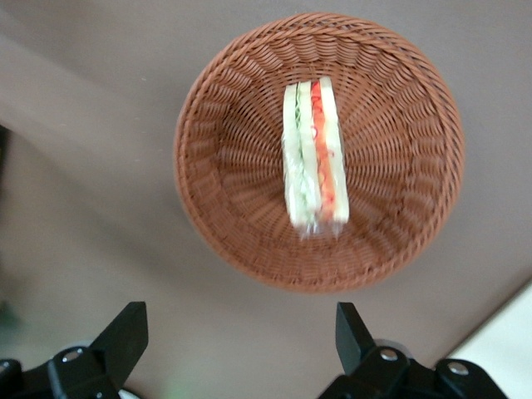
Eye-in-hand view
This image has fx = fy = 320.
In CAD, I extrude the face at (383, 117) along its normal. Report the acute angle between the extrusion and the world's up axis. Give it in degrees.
7
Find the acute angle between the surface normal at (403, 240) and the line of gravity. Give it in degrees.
62
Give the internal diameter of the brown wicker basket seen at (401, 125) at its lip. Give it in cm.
27.5
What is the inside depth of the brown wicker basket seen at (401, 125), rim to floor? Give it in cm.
4.3
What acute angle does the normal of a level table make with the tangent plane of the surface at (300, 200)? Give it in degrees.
51
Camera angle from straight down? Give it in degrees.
22
